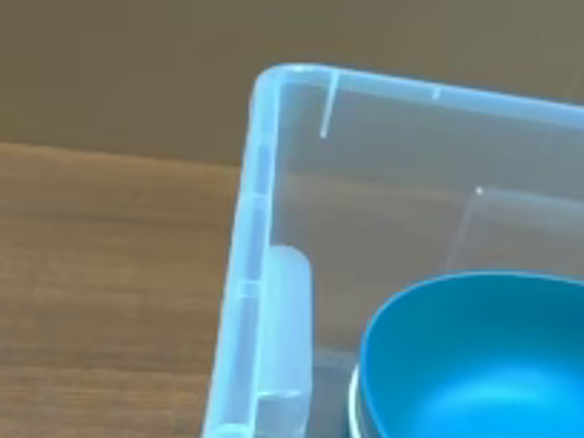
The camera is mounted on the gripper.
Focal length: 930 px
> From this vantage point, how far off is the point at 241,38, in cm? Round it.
58 cm
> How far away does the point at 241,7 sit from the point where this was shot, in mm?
574 mm
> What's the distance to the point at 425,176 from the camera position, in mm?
397 mm
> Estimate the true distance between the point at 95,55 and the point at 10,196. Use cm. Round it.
11 cm
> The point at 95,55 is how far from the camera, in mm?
578 mm
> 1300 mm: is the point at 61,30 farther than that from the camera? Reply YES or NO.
NO
